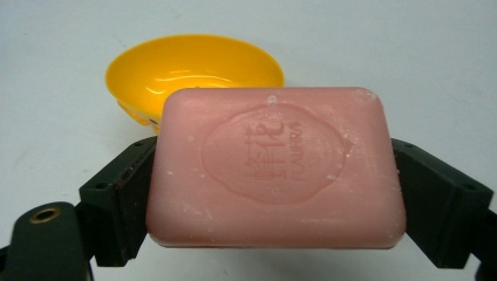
(1) The pink soap bar: how long? Spell it out.
Solution: Seventy-three millimetres.
(2) Is the bowl nearer the camera than the pink soap bar, or is it the reverse?
Solution: The pink soap bar.
(3) I'm wondering whether the pink soap bar is less wide than 30 millimetres. Yes or no?
Solution: No.
